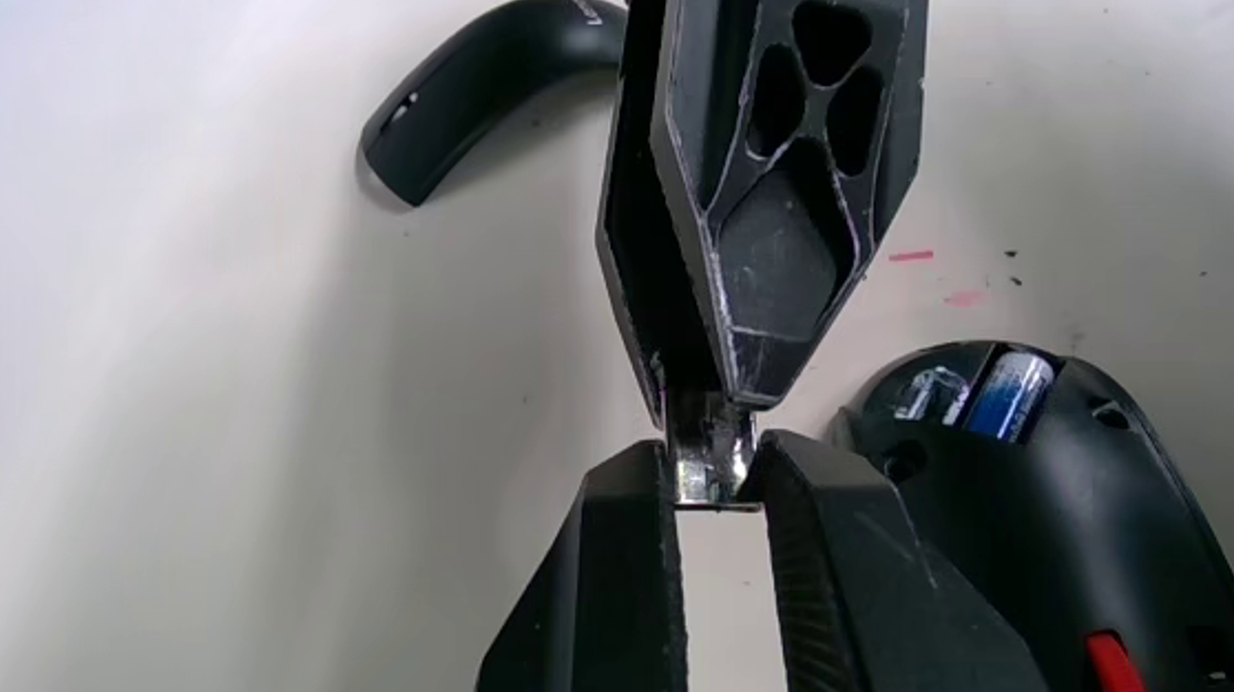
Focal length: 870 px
Let me know the depth of the mouse cover. A rough figure will do. Don't use digits.
two hundred ninety-five millimetres
Would the battery go between two walls 30 millimetres apart? Answer yes or no.
yes
Camera distance of the battery? A rough figure will do. Don't use digits.
one hundred eighty millimetres
